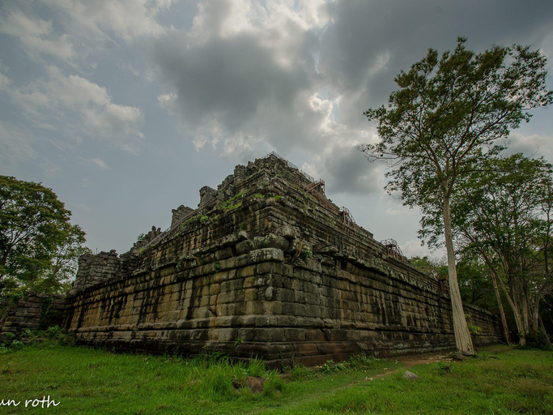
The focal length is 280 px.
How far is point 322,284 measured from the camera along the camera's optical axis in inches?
311

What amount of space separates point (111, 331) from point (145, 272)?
9.83ft

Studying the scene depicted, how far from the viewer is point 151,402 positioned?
4117 millimetres

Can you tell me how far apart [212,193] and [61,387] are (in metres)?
19.1

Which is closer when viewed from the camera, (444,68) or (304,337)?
(304,337)

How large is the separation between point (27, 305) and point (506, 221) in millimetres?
30522

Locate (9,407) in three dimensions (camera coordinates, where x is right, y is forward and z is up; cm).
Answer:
(-380, 392, -284)

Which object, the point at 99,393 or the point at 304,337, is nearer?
the point at 99,393

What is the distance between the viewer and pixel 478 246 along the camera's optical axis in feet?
70.7

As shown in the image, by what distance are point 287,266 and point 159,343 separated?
15.4 feet

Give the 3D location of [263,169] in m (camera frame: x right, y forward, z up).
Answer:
(-0.81, 17.07, 2.29)

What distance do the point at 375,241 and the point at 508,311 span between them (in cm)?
3129

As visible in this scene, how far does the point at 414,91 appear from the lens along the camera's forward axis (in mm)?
13399

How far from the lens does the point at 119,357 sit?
322 inches

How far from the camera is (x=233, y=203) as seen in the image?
14461 millimetres

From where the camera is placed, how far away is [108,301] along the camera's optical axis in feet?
39.5

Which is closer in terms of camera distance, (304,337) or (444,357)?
(304,337)

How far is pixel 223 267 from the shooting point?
753 centimetres

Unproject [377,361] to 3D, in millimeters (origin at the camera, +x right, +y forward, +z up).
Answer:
(3001, 8318, -4569)

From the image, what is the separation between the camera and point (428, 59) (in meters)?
12.9

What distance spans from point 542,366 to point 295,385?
7766mm

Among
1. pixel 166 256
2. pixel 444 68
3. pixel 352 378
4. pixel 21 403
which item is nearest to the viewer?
pixel 21 403

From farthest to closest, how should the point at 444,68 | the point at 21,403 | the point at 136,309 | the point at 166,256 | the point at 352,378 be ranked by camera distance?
the point at 166,256 → the point at 444,68 → the point at 136,309 → the point at 352,378 → the point at 21,403
